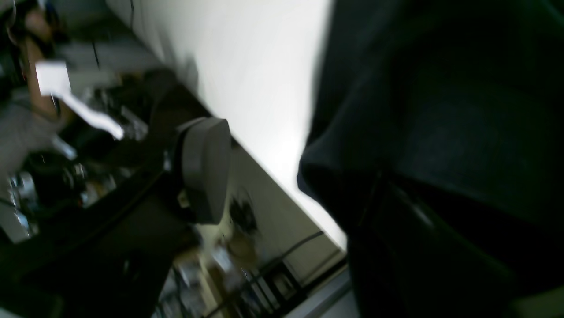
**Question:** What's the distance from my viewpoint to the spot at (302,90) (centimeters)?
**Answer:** approximately 21.6 cm

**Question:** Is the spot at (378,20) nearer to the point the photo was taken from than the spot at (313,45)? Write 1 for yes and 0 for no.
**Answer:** 1

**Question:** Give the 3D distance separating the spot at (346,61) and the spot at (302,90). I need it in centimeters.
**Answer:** approximately 5.3 cm

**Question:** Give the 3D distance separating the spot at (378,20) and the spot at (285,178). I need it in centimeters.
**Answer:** approximately 17.7 cm

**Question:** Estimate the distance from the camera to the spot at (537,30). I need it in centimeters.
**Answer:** approximately 9.8 cm

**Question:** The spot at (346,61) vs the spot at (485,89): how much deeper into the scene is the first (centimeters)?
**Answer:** approximately 5.5 cm

